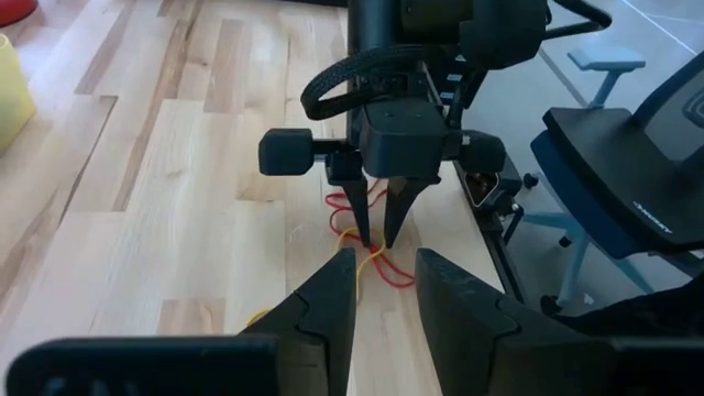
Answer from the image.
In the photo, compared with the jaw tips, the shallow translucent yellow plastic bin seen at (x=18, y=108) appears higher.
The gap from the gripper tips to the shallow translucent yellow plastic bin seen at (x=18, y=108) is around 39.5 cm.
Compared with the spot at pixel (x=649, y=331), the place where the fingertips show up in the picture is higher.
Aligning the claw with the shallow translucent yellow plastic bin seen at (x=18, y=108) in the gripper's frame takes 31.8 cm left and 2.6 cm up.
